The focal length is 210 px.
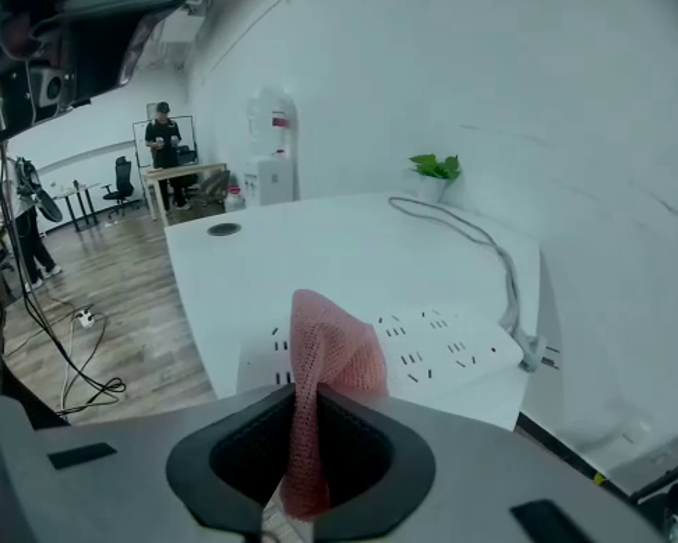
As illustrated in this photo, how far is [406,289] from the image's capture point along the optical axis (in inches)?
10.59

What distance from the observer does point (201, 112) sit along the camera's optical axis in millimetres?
2800

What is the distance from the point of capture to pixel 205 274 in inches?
9.88

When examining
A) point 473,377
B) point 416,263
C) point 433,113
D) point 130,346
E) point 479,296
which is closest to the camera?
point 473,377

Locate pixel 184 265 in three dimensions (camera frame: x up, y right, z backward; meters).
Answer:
(0.010, -0.226, -0.264)

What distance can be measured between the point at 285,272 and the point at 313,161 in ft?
4.200

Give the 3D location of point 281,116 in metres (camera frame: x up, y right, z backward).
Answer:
(1.071, -0.371, -1.239)

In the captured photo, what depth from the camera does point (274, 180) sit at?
1.408 metres

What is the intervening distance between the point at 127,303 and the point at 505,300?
2101mm

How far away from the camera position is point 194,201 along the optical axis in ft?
8.784

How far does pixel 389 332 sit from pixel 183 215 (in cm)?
396.6

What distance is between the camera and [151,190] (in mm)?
2819

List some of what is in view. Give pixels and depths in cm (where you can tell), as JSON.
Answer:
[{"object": "small green plant", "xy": [435, 169], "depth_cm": 72.6}, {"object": "pink mesh cloth", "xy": [329, 345]}]

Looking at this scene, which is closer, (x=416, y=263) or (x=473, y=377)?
(x=473, y=377)

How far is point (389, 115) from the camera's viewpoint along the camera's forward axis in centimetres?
84.7

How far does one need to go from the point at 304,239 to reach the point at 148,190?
4275mm

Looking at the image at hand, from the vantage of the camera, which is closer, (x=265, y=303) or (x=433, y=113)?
(x=265, y=303)

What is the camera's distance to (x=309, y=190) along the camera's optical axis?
144.2cm
